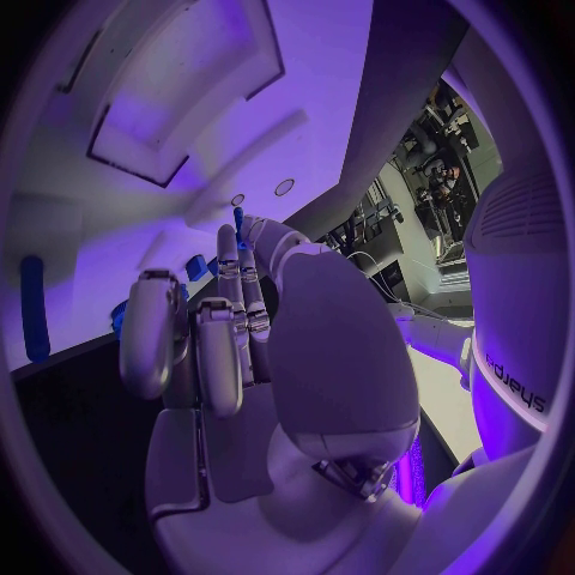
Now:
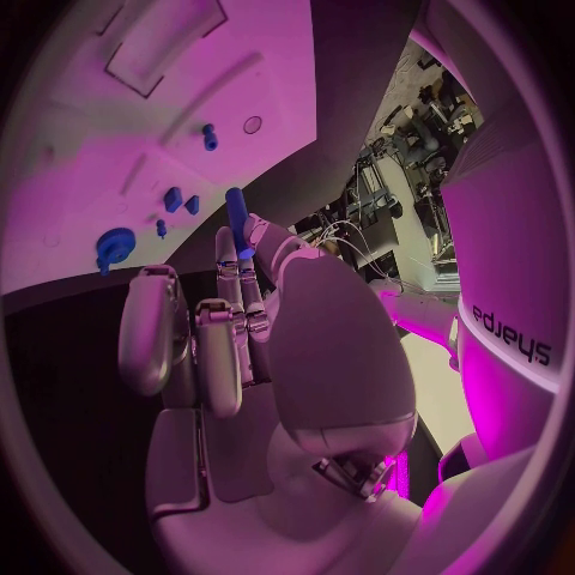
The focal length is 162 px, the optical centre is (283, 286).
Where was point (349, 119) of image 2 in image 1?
[370, 159]
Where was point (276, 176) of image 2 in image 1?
[295, 220]
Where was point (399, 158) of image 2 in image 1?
[397, 164]
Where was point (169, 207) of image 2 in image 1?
[193, 277]
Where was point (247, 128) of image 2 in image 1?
[278, 191]
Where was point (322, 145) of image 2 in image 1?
[342, 184]
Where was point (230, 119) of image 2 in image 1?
[263, 185]
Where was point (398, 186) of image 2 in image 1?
[398, 192]
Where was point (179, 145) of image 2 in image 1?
[204, 219]
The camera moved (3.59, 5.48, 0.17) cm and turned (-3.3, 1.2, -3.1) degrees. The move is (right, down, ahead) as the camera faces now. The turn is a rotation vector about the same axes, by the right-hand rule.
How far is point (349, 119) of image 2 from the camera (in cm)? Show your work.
Match in image 1: (370, 159)
Lens distortion: too large to triangulate
Estimated depth ≈ 20.1 cm
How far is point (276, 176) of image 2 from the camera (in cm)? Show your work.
Match in image 1: (295, 220)
Lens distortion: too large to triangulate
Estimated depth ≈ 28.1 cm
